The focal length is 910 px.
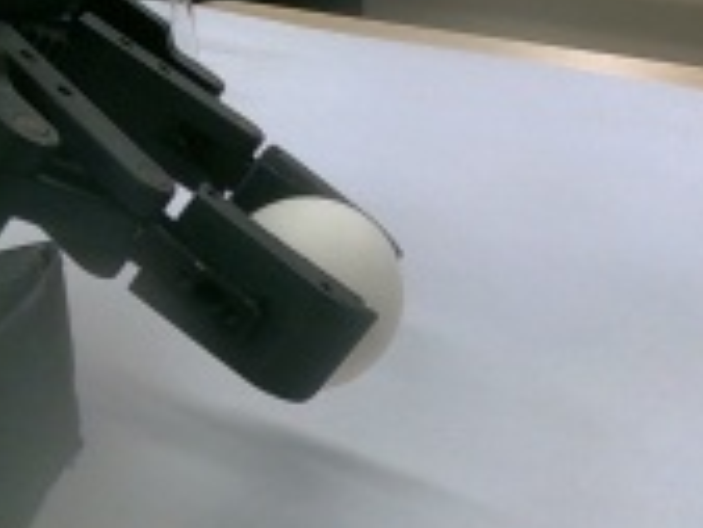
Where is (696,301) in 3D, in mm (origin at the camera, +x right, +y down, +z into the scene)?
(109, 12, 279)

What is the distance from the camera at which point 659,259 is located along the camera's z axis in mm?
303

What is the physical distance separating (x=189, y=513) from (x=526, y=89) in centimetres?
31.2

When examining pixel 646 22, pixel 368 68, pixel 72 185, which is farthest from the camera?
pixel 646 22

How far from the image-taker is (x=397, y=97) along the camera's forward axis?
0.47m

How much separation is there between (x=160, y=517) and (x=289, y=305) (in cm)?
8.4

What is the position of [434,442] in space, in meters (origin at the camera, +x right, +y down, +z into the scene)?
(0.022, 0.046, 0.235)

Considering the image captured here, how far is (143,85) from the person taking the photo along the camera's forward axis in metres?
0.21

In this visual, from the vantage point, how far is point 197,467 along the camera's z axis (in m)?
0.23

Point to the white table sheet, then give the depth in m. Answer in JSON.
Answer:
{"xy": [700, 342], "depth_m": 0.260}

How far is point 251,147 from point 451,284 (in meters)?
0.11

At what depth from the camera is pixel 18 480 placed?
3.25 inches

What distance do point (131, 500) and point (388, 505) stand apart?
6.3 centimetres

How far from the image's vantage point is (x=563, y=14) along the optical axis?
1699 mm

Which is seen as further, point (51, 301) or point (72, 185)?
point (72, 185)

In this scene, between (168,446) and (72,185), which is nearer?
(72,185)

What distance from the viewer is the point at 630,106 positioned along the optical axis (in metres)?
0.43

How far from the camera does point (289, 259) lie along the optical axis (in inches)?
6.44
